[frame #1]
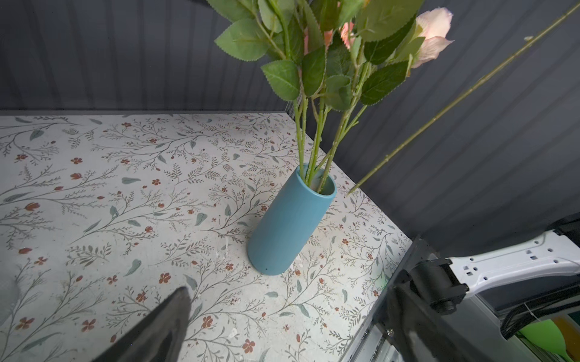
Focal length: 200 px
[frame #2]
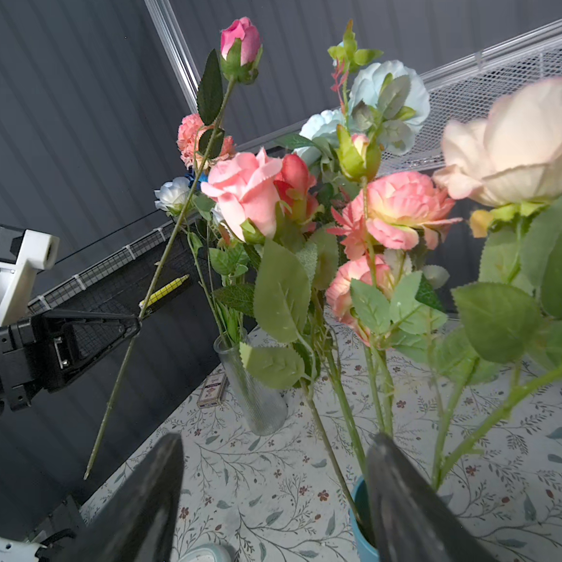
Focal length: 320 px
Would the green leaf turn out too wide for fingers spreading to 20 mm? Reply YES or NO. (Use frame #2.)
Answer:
YES.
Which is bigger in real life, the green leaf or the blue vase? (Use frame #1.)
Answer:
blue vase
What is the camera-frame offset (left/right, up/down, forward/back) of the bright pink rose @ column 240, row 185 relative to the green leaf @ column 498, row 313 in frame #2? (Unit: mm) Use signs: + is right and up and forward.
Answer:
[-123, 68, 62]
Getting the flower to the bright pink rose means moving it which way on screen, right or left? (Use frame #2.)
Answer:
left
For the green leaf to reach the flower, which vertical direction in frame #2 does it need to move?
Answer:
up
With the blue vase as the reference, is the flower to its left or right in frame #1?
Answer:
right
